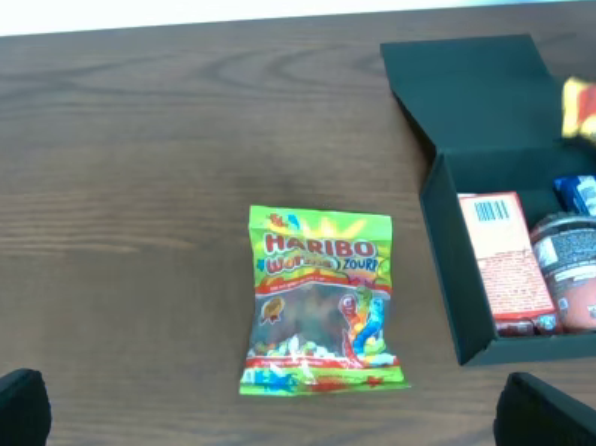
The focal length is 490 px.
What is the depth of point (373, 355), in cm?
42.2
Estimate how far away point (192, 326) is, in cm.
45.9
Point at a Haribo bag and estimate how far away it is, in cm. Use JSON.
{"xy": [319, 352], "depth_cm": 41.4}
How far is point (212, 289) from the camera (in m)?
0.476
